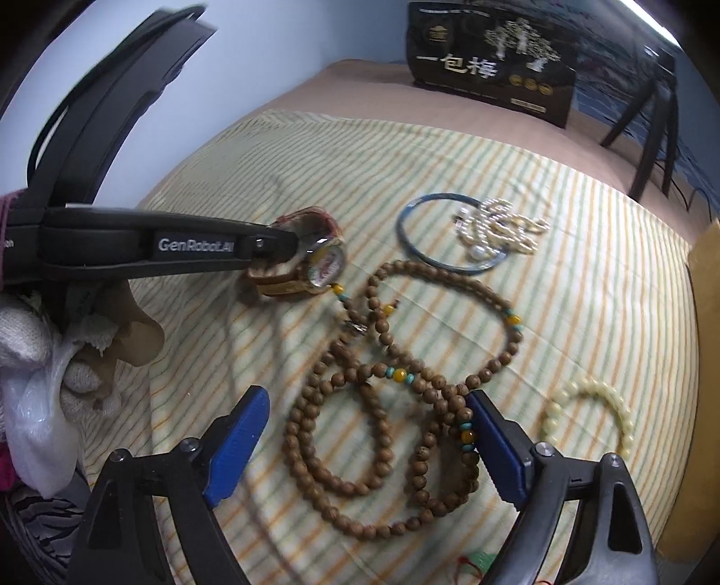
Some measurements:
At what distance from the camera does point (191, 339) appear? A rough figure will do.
14 centimetres
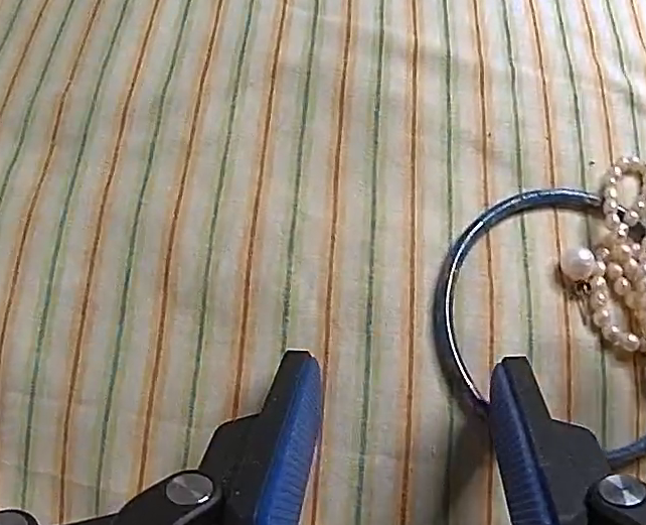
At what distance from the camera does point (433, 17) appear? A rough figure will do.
16 centimetres
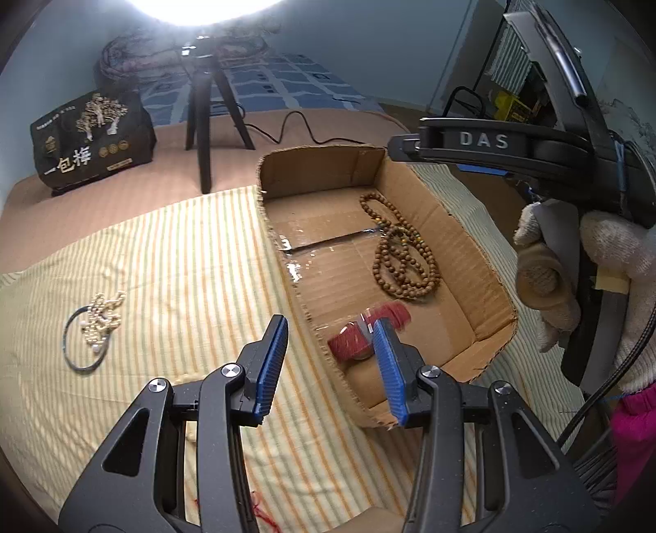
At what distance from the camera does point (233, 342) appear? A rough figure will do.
18 centimetres
